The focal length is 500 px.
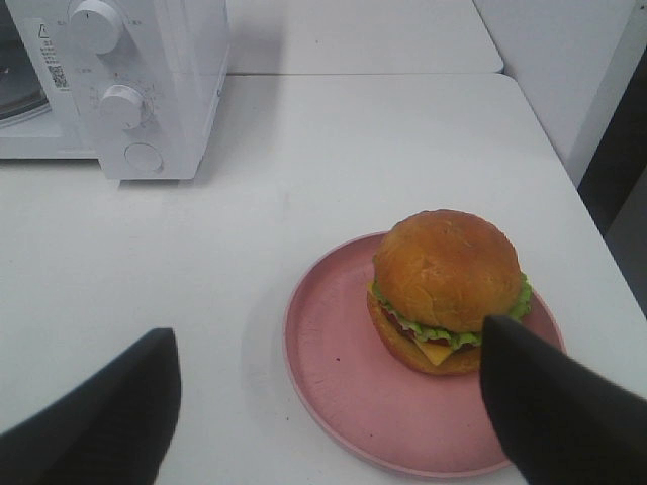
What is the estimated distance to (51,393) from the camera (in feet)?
1.243

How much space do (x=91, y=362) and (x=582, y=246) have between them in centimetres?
44.3

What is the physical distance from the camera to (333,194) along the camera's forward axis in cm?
52.9

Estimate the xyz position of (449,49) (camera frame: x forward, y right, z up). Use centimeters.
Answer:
(74.7, 18.4, 25.8)

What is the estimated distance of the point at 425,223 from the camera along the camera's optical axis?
361 millimetres

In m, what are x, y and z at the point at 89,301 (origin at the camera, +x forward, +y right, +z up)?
(0.436, -0.201, -0.066)

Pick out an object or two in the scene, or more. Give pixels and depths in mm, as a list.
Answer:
- burger (447,289): 333 mm
- round pink plate (344,384): 378 mm

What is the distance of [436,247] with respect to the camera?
34.2cm

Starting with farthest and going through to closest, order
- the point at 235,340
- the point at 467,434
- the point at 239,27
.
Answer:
the point at 239,27 > the point at 235,340 > the point at 467,434

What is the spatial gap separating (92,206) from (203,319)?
191 mm

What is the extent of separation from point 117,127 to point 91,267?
0.421 feet

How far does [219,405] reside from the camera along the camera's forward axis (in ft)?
1.223

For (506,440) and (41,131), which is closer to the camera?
(506,440)

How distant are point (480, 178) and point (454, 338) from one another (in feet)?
0.823

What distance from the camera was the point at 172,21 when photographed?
17.10 inches

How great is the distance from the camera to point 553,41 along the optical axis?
584 millimetres

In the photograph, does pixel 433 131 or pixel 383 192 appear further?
pixel 433 131

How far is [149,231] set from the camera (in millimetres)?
493
